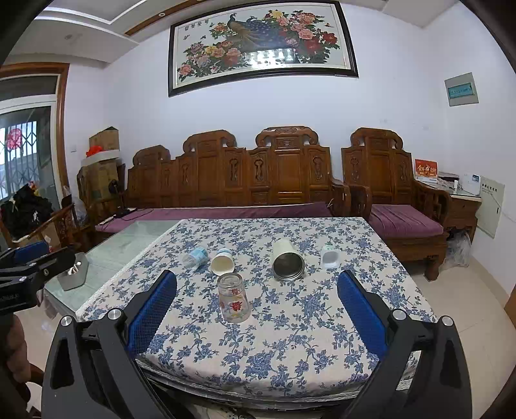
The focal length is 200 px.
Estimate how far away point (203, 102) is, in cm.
161.0
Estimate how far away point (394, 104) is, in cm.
126.8
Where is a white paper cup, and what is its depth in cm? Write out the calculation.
Position in the image: (223, 264)
Opposite edges: (210, 265), (232, 258)
Apparent size = sqrt((232 - 210)^2 + (265 - 258)^2) = 23 px
True size: about 7.1 cm
Distance from the camera = focal length * true size / apparent size = 200 * 7.1 / 23 = 61.7 cm
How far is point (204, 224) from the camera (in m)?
1.003
